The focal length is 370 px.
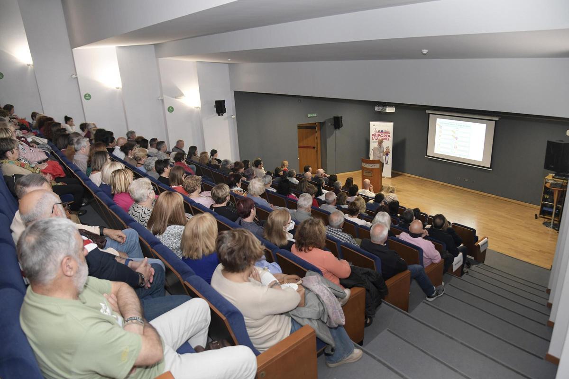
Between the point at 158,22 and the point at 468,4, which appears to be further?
the point at 158,22

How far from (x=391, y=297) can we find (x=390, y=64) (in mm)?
4505

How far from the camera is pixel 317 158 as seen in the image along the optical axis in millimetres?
13680

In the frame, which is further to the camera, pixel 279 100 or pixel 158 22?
pixel 279 100

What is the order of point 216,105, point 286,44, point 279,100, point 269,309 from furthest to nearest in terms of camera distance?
1. point 279,100
2. point 216,105
3. point 286,44
4. point 269,309

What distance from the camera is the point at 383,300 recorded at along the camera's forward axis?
3.60 meters

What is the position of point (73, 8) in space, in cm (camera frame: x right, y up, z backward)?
(-479, 412, -833)

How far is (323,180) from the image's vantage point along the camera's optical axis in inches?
322

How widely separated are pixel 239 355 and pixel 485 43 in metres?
3.89

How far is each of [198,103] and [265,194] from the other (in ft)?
17.5

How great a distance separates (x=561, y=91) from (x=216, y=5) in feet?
14.2

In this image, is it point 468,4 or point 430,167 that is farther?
point 430,167

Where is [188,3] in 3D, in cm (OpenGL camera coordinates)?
(-101, 195, -383)

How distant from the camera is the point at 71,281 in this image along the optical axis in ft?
4.81

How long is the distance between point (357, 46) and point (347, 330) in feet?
11.9

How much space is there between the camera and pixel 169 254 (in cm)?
257

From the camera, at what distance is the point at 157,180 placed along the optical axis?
521 centimetres

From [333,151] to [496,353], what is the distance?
1068cm

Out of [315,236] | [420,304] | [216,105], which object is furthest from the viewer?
[216,105]

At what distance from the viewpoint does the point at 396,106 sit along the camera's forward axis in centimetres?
1255

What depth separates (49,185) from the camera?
2.87m

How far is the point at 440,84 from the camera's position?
594cm

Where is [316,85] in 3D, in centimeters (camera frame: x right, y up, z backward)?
(71, 231, -816)
